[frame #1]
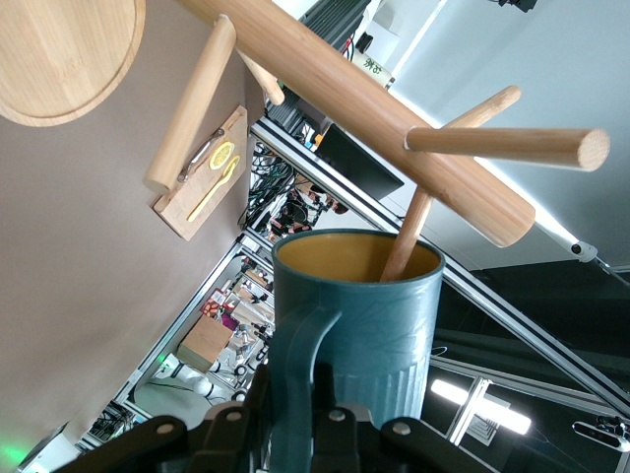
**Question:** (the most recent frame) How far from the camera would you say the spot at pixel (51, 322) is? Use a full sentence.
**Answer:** Looking through the camera, the spot at pixel (51, 322) is about 56.5 cm away.

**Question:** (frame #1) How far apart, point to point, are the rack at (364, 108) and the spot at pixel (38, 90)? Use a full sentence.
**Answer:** The rack at (364, 108) and the spot at pixel (38, 90) are 24.4 cm apart.

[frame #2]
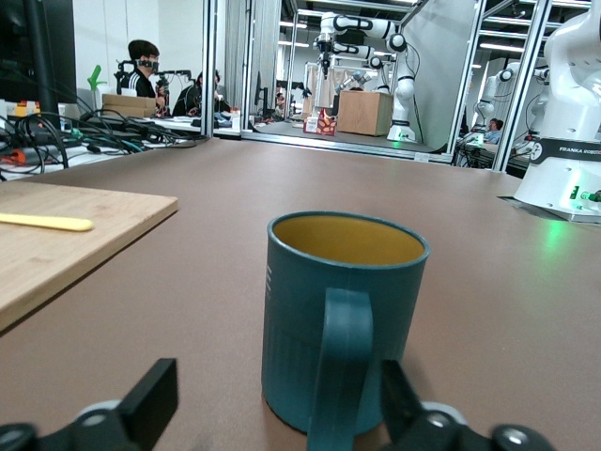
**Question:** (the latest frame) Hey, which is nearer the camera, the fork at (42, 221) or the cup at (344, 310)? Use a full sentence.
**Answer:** Out of the fork at (42, 221) and the cup at (344, 310), closest to the camera is the cup.

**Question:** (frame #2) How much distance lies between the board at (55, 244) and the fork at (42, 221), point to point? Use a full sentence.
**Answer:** The distance separating the board at (55, 244) and the fork at (42, 221) is roughly 5.7 cm.

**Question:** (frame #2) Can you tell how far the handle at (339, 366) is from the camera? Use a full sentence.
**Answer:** The handle at (339, 366) lies at roughly 13.3 cm from the camera.

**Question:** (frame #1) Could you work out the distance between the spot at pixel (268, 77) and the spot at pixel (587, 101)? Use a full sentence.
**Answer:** The vector from the spot at pixel (268, 77) to the spot at pixel (587, 101) has a length of 286.6 cm.

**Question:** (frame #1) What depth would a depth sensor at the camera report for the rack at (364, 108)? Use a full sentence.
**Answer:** In camera coordinates, the rack at (364, 108) has a depth of 15.8 cm.

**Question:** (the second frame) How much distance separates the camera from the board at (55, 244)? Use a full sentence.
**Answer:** The board at (55, 244) has a depth from the camera of 32.1 cm.

